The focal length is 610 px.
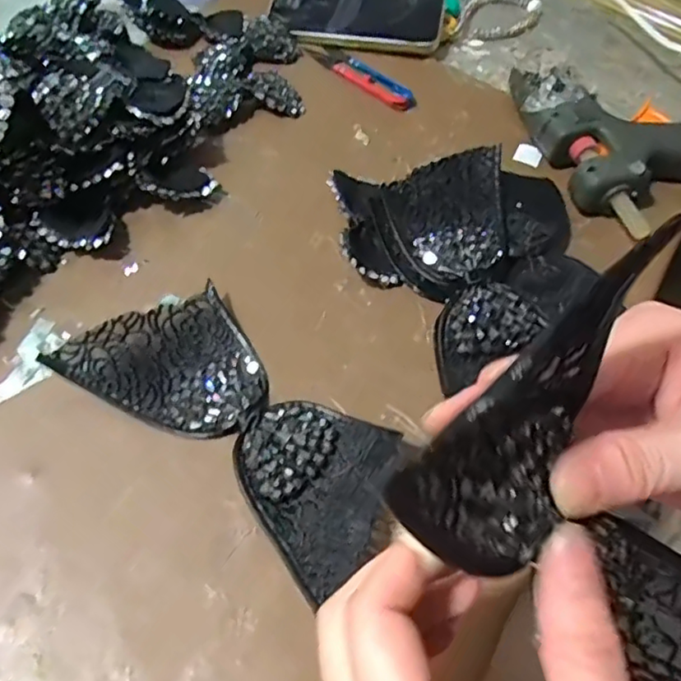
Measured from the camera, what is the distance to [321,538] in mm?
306

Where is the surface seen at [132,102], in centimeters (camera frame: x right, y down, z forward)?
(-14.3, -16.4, 41.8)

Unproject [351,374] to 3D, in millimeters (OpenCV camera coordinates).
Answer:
(7, 21, 370)

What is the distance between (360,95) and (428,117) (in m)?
0.060

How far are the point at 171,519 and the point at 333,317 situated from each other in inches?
6.12

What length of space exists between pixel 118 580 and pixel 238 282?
0.191 metres

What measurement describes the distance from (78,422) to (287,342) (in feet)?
0.421

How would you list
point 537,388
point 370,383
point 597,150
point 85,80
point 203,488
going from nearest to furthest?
point 537,388 < point 203,488 < point 370,383 < point 85,80 < point 597,150

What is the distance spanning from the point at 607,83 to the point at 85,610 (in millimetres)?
558

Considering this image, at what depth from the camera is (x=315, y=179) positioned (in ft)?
1.492

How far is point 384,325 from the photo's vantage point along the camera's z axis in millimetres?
387

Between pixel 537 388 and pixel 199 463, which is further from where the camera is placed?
pixel 199 463

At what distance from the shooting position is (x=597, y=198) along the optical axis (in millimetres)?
437

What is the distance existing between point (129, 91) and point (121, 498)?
11.00 inches

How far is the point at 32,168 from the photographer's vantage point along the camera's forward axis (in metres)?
0.389

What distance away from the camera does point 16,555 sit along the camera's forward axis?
11.96 inches

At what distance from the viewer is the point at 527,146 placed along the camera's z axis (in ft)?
1.604

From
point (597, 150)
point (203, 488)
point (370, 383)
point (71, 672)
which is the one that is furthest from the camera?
point (597, 150)

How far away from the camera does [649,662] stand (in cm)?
20.9

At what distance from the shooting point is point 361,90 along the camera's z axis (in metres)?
0.516

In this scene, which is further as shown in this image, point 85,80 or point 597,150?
point 597,150

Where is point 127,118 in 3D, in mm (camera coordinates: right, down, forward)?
(-143, -149, 408)

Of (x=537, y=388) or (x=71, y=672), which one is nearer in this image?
(x=537, y=388)
